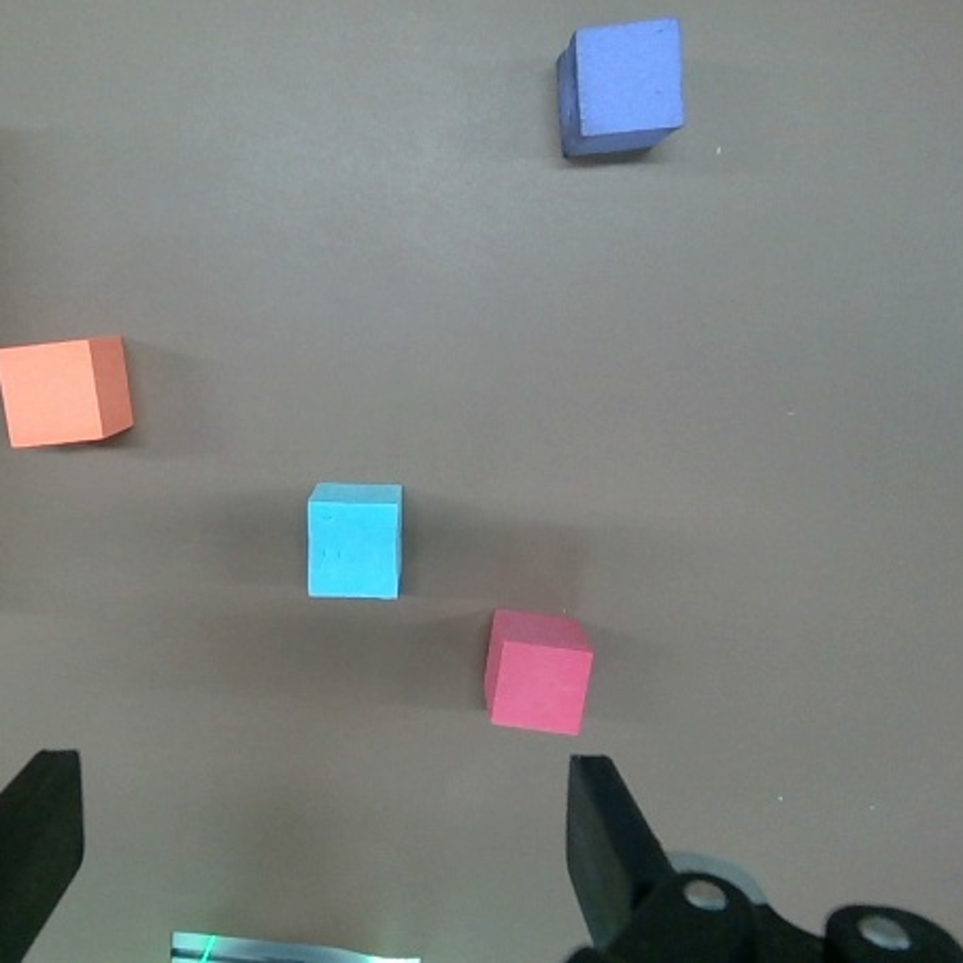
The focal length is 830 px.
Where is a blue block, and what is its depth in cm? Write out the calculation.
Location: (621, 103)
Edges: (616, 27), (625, 150)
Size in the image = √((625 - 616)² + (150 - 27)²) = 123 px
Actual size ≈ 6.8 cm
Distance = focal length · actual size / size in the image = 830 · 6.8 / 123 = 45.9 cm
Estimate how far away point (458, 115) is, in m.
0.53
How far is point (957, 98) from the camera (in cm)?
51.5
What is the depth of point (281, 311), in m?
0.55
